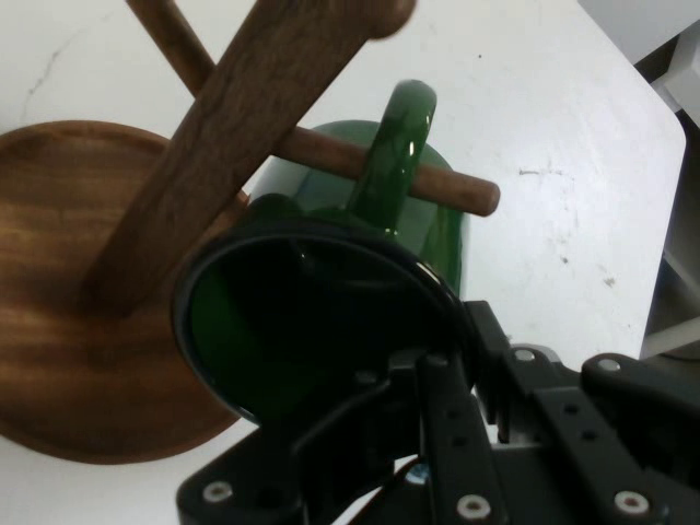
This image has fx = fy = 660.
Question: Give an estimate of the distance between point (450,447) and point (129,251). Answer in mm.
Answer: 154 mm

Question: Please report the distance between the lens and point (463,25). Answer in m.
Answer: 0.512 m

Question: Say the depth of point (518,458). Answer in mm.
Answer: 114 mm

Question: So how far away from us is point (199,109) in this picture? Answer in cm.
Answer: 17.1 cm

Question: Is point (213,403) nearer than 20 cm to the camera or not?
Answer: nope

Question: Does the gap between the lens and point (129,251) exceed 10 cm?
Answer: yep

